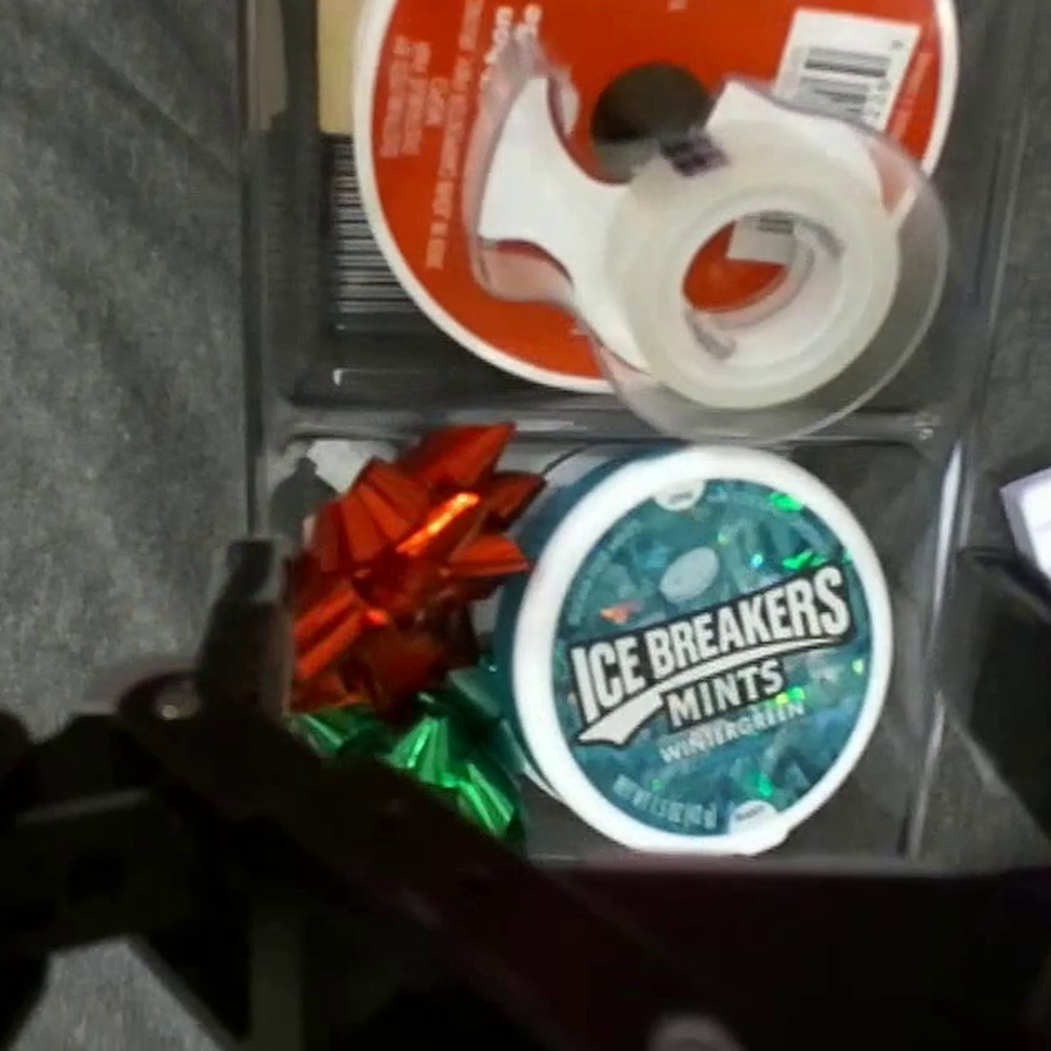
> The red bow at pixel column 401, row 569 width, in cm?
3.4 cm.
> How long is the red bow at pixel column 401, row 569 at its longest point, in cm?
6.5 cm.
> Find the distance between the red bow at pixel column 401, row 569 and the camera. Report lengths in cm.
22.3 cm.
